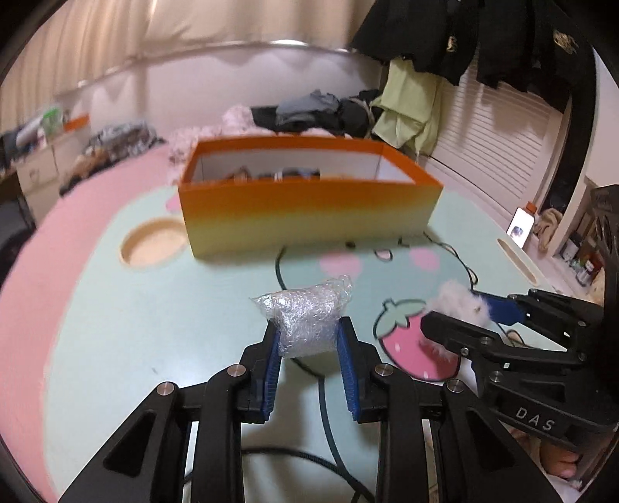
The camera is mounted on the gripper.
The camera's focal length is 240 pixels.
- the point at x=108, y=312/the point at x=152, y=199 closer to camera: The point at x=108, y=312
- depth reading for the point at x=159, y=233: 220 mm
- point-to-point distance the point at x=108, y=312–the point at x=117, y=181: 967 mm
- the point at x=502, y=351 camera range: 78 mm
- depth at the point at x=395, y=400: 60 mm
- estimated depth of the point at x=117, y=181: 726 mm
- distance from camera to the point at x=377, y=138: 1088 mm
